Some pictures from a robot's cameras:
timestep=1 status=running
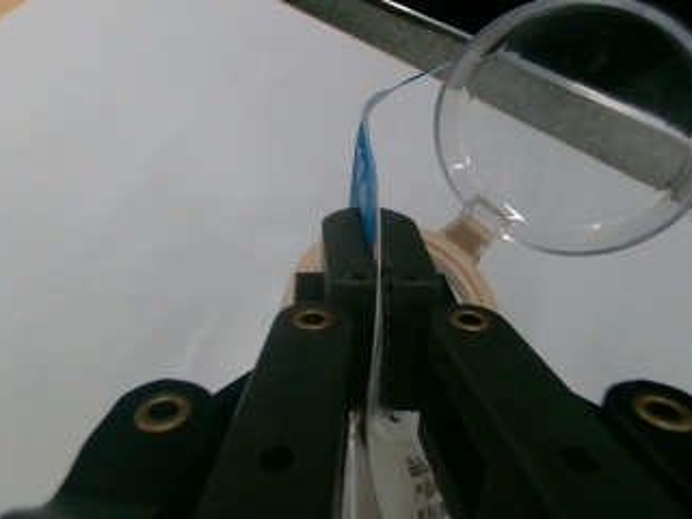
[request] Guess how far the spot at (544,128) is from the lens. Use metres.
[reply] 0.16
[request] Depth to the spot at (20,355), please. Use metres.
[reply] 0.22
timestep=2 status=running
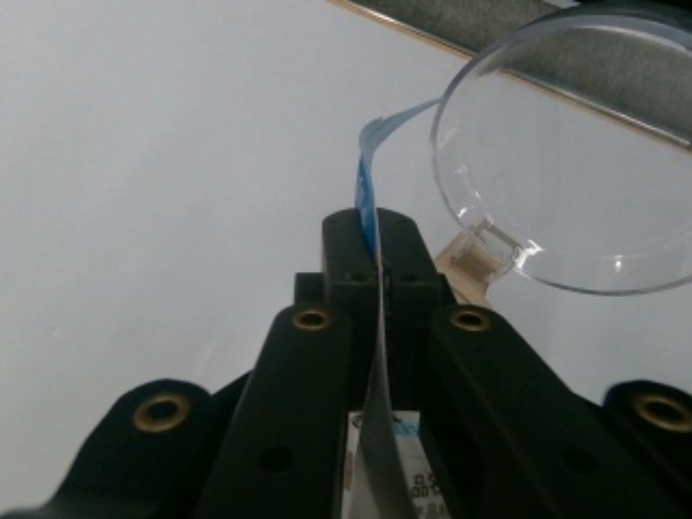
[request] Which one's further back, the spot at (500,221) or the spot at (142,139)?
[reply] spot at (142,139)
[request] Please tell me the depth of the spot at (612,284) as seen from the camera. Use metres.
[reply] 0.14
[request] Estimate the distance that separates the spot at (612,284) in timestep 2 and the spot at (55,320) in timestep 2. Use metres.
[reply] 0.24
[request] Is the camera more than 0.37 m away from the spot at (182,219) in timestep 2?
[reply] No.
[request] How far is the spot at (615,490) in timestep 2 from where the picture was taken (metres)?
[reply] 0.05
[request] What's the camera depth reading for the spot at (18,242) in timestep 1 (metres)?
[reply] 0.24
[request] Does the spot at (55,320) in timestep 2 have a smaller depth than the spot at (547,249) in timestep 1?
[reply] No.
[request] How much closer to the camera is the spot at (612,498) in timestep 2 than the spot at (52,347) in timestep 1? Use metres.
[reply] 0.17
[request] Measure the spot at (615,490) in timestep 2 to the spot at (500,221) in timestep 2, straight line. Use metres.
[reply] 0.11
